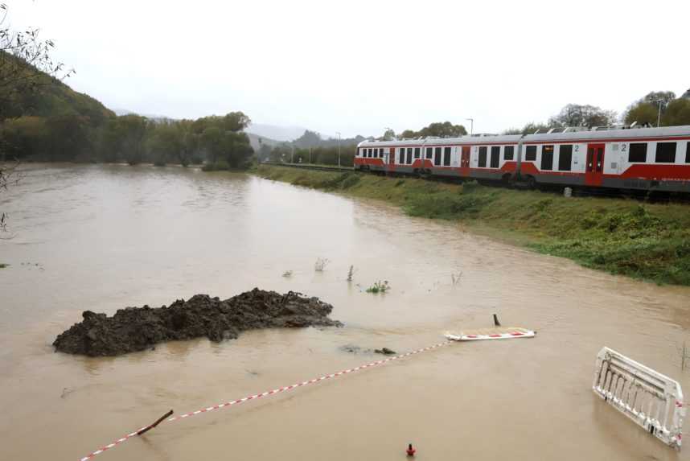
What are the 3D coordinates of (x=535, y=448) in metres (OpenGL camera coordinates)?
(2.17, -2.47, -6.43)

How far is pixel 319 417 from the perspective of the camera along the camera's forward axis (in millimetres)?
6988

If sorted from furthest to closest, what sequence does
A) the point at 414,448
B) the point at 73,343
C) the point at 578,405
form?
the point at 73,343 > the point at 578,405 > the point at 414,448

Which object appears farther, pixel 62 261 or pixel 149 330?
pixel 62 261

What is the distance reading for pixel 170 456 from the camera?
599 cm

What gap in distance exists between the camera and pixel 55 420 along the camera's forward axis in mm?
6773

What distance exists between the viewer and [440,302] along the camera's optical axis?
1291 cm

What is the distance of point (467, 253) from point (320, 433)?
45.8 ft

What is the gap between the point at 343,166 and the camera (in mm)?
72625

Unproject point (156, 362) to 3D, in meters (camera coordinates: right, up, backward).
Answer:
(-2.88, -2.02, -8.66)

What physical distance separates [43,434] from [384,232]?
19.1 metres

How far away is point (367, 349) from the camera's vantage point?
373 inches

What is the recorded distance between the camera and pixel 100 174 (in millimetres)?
65125

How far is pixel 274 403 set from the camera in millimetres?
7289

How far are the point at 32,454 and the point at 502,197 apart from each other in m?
24.6

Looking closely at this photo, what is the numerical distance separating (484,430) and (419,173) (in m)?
33.2

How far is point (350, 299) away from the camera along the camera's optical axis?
12.9 m

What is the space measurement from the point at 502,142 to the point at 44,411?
26.1 m

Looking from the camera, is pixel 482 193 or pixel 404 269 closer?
pixel 404 269

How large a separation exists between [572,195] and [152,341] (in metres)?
20.7

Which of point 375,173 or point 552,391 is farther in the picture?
point 375,173

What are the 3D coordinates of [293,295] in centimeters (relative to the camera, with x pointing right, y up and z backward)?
(-108, -136, -1182)

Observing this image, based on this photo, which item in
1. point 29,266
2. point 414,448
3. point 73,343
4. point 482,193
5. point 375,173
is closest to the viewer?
point 414,448
